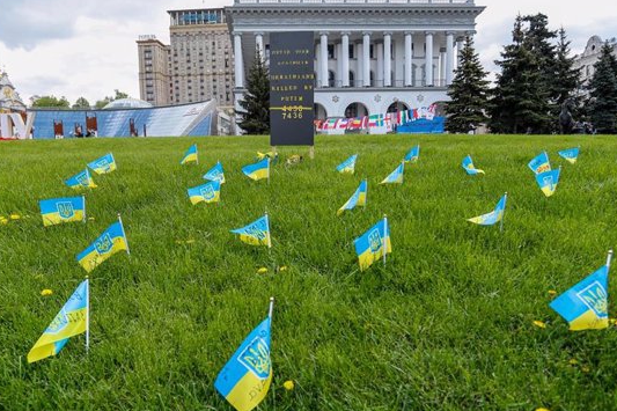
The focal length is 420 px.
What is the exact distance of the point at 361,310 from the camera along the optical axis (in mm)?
2096

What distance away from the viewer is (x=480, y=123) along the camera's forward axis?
90.2 ft

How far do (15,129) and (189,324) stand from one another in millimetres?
24454

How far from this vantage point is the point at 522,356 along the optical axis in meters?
1.74

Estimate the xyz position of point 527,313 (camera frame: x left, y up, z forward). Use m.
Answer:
(-1.01, -0.50, 2.01)

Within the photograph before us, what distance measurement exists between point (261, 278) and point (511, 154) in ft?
15.6

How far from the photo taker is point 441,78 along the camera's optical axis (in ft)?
182

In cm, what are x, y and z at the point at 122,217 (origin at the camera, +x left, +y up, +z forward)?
(158, -10, 353)

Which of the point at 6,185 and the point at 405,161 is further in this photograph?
the point at 405,161

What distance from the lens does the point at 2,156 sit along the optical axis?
731cm

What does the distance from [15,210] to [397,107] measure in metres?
51.2

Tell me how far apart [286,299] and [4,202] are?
327 cm

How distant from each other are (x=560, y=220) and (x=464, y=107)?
26.5m

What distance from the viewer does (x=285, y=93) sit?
6.45 metres

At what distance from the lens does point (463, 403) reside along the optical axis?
5.09 ft

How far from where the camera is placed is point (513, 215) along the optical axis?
3.14 meters

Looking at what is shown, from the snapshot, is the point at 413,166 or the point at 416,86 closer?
the point at 413,166

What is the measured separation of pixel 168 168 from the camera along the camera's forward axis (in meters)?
5.46

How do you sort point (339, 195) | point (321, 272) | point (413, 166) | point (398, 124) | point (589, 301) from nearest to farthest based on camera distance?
point (589, 301)
point (321, 272)
point (339, 195)
point (413, 166)
point (398, 124)

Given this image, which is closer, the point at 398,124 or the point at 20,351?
the point at 20,351

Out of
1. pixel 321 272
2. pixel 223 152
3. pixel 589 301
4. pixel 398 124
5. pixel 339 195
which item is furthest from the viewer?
pixel 398 124

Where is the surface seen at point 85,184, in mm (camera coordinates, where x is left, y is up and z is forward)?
(2275, 213, 4225)

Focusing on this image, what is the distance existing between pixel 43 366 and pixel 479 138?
1163 centimetres
